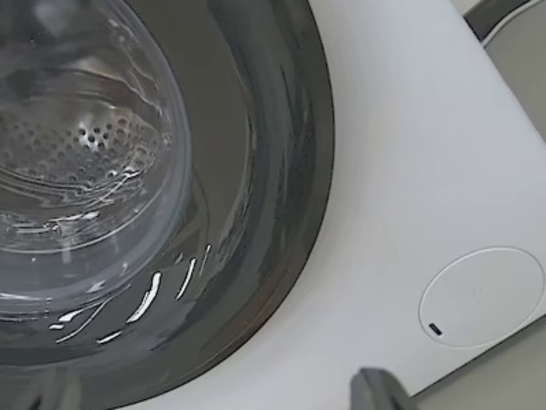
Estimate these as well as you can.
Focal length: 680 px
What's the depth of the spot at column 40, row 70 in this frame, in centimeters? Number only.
51.9
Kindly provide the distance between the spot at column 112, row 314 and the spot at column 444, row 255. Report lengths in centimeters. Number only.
29.9
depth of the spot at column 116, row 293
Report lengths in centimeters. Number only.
57.4
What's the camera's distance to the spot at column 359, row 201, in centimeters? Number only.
57.2
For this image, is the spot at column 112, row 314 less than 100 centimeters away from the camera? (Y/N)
Y.
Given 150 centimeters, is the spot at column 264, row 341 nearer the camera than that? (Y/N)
Y.
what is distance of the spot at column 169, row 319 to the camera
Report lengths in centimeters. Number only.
57.1
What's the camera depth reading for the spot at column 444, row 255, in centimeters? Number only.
61.5
